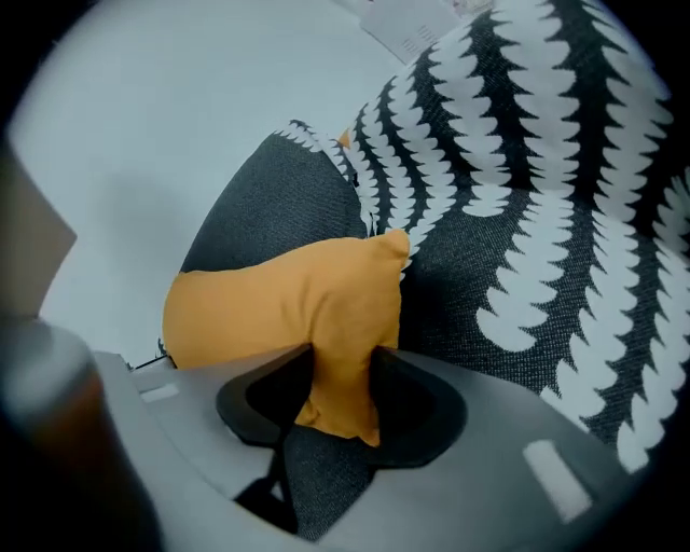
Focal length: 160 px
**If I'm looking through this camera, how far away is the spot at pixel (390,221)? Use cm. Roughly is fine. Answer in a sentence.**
Seen from the camera, the spot at pixel (390,221) lies at a depth of 26 cm.

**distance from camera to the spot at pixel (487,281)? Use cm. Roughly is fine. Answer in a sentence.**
In this image, the depth of the spot at pixel (487,281) is roughly 10 cm.

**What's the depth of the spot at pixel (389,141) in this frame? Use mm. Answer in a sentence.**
Looking through the camera, the spot at pixel (389,141) is about 172 mm away.

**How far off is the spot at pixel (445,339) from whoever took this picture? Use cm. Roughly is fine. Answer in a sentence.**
From the lens, the spot at pixel (445,339) is about 11 cm away.

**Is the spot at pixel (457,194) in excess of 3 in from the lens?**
Yes.

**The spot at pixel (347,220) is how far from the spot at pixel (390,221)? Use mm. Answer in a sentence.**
A string stretched from the spot at pixel (390,221) to the spot at pixel (347,220) would measure 72 mm.

